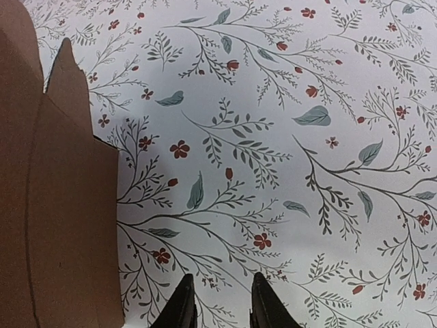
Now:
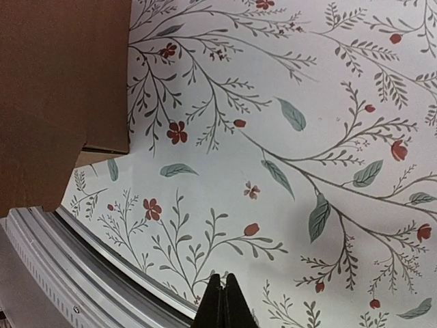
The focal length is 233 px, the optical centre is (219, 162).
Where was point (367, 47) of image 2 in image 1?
[331, 298]
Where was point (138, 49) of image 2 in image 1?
[129, 235]
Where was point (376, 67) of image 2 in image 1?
[330, 313]
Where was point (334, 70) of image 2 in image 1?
[298, 314]
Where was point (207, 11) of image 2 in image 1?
[204, 228]
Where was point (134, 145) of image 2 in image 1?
[130, 320]
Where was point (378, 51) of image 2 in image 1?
[338, 301]
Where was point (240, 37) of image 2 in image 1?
[232, 273]
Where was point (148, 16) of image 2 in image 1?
[139, 195]
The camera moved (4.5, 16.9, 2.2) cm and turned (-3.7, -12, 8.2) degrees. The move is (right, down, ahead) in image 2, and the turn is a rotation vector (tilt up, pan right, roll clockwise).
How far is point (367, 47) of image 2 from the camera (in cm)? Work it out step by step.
In image 1: (331, 298)
Lens distortion: too large to triangulate
Estimated depth ≈ 12.3 cm
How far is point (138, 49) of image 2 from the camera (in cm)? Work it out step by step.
In image 1: (129, 235)
Lens distortion: too large to triangulate
Estimated depth ≈ 19.3 cm
